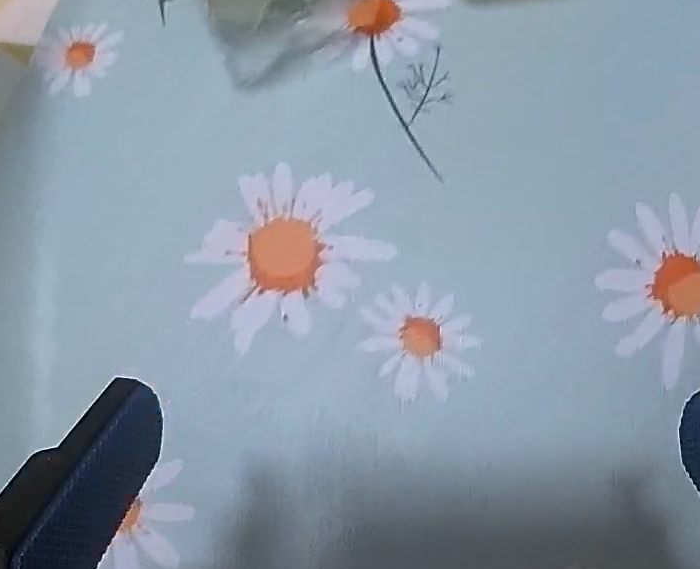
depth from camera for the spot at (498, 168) The depth is 0.202 m.
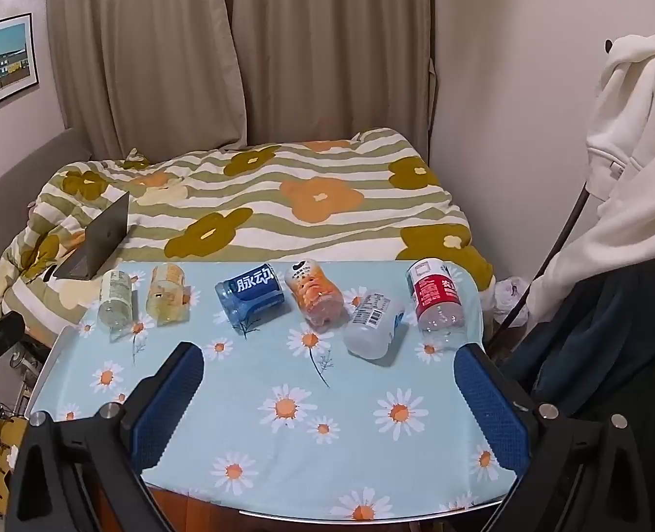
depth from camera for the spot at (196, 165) The depth is 1.311 m.
